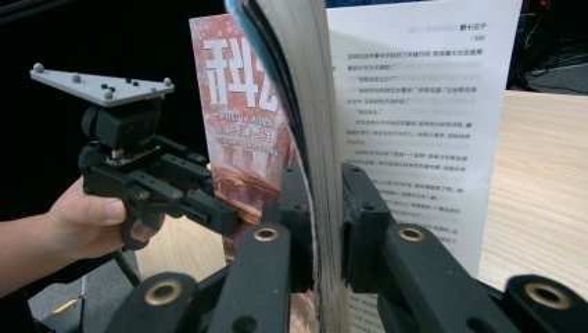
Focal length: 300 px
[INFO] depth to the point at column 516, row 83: 64.7 in.
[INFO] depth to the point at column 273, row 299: 2.1 in.
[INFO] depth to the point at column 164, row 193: 8.5 in.
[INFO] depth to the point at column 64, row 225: 9.7 in.
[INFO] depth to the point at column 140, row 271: 15.6 in.
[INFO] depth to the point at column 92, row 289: 51.8 in.
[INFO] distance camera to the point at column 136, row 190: 8.7 in.
